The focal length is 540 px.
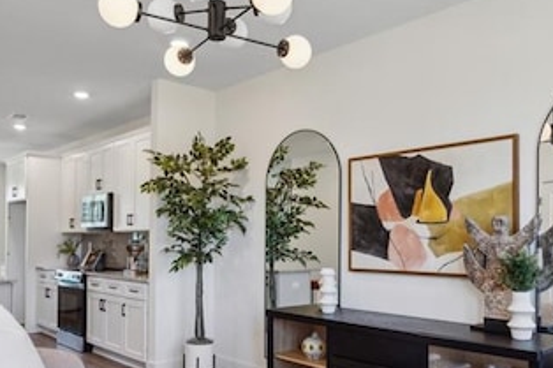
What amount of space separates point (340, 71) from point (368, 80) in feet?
0.94

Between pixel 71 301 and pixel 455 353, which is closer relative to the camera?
pixel 455 353

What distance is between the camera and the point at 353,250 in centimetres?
387

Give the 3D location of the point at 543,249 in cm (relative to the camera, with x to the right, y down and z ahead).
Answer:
(141, 35, 287)

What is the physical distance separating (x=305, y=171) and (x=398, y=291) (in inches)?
48.7

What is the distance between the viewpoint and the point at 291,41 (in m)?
2.51

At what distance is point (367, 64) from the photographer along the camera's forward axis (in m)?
3.91

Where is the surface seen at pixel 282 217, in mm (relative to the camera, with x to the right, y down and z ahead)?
(49, 285, 4437)

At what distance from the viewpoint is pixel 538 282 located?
2.84 metres

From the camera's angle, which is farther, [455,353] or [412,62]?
[412,62]

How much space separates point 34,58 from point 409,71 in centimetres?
287

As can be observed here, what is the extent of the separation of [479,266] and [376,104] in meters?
1.37

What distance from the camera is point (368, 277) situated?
3.74m

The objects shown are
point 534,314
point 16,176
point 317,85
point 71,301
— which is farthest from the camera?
point 16,176

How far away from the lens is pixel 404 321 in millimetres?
3260

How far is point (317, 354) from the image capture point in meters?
3.59

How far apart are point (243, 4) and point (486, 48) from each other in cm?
145

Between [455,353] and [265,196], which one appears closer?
[455,353]

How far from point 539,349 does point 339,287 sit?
1.67 meters

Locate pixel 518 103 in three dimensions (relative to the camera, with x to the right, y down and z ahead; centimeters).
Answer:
(134, -44, 310)

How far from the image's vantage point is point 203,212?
4545 mm

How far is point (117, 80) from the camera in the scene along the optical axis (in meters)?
4.89

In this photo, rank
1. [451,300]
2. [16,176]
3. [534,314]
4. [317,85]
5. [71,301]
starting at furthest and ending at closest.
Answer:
1. [16,176]
2. [71,301]
3. [317,85]
4. [451,300]
5. [534,314]
